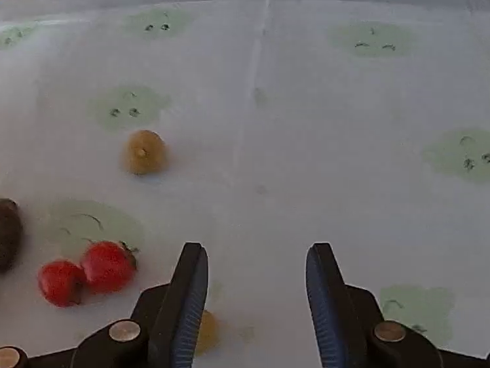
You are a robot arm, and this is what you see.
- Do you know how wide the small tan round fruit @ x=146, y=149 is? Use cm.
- 2.6 centimeters.
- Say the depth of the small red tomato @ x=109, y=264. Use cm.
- 19.1 centimeters.
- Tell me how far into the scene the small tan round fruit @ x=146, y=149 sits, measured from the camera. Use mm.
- 232 millimeters.
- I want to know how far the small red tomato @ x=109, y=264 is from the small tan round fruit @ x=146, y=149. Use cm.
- 7.3 centimeters.
